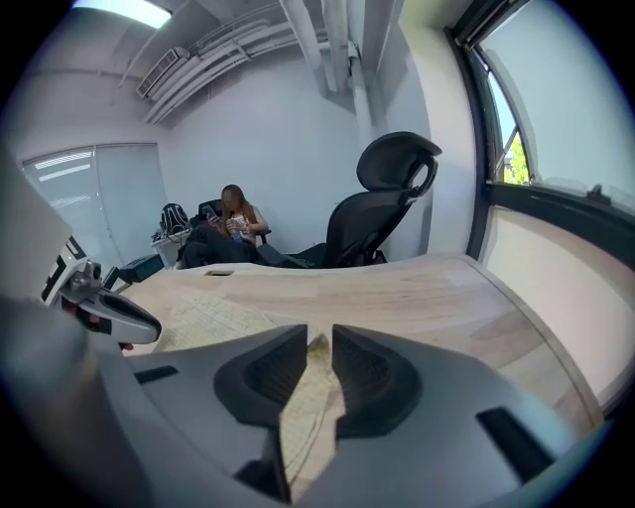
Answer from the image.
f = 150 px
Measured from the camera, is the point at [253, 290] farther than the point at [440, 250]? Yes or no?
no
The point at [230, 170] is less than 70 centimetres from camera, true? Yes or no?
no
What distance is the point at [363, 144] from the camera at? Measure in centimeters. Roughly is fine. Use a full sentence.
The point at [363, 144] lies at roughly 101 centimetres from the camera.
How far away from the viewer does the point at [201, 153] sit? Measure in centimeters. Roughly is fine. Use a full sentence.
The estimated depth of the point at [201, 153] from the camera is 155 centimetres.
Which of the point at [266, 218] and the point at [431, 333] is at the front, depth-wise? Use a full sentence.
Comparing how far the point at [266, 218] and the point at [431, 333] are from the camera, the nearer is the point at [431, 333].
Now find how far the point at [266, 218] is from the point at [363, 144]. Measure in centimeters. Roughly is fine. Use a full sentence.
distance from the point at [363, 144] to the point at [266, 218] is roughly 134 centimetres
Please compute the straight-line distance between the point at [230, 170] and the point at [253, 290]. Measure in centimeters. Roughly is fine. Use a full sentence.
Taking depth into account, the point at [230, 170] and the point at [253, 290] are 198 centimetres apart.
